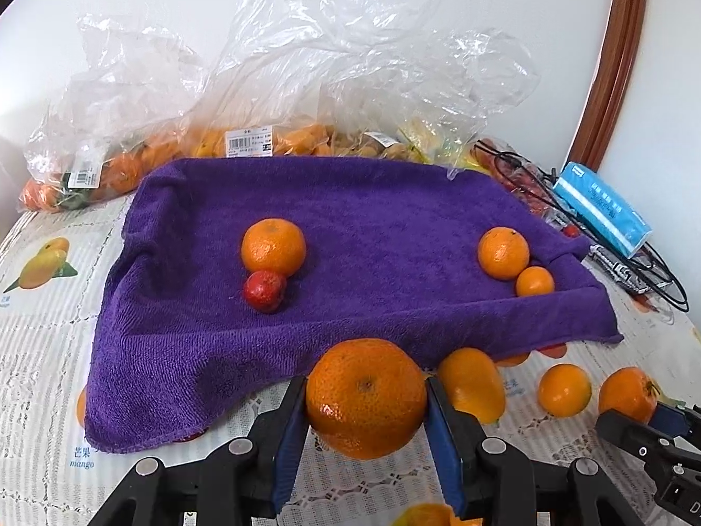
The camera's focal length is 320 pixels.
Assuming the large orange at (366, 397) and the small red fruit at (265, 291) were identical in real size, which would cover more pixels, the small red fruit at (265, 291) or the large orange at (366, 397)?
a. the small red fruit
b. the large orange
b. the large orange
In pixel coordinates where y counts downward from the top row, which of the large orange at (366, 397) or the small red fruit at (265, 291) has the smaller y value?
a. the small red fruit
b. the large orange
a. the small red fruit
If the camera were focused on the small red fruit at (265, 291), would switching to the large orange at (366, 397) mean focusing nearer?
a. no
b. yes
b. yes
